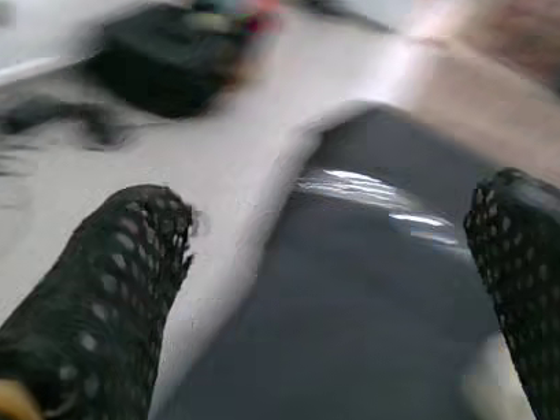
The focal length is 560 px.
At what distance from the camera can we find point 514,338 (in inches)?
3.19

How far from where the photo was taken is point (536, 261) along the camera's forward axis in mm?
76

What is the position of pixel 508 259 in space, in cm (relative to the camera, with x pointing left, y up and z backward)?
(-3.4, -0.7, -8.4)

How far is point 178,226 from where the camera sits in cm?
9.5

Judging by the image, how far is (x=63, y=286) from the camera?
0.07 m

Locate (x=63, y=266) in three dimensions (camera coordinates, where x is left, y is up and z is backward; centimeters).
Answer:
(2.9, -0.7, -7.4)

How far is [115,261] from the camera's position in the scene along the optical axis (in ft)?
0.24

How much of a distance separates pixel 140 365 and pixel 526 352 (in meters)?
0.05

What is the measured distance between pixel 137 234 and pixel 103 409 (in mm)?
25

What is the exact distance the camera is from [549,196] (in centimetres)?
8.2

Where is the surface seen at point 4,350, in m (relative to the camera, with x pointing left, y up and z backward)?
(0.031, -0.016, -0.063)

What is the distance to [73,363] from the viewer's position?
6.4cm

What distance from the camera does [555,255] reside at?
72 millimetres

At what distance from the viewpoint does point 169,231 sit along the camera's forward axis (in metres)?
0.09
